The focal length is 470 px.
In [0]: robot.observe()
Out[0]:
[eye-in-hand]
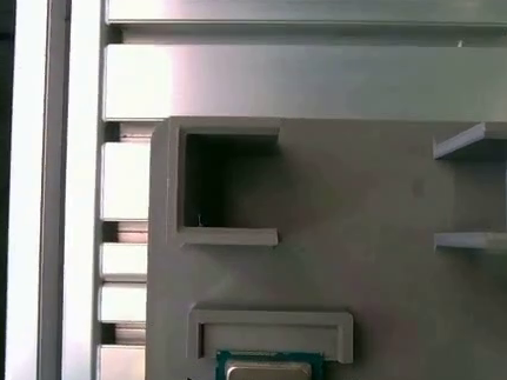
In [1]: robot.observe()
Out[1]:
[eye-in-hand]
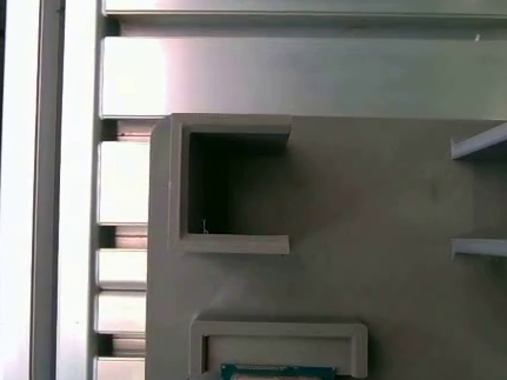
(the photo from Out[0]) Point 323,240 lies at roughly 17.5 cm from the camera.
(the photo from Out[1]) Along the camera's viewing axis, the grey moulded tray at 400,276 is 16.3 cm out.
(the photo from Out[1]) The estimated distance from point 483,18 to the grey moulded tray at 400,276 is 10.2 cm.
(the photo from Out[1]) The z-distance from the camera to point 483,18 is 17.7 cm.
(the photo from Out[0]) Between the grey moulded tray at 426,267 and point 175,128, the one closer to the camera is point 175,128.
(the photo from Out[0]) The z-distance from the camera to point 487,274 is 17.3 cm.
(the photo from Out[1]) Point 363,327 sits 15.0 cm from the camera.
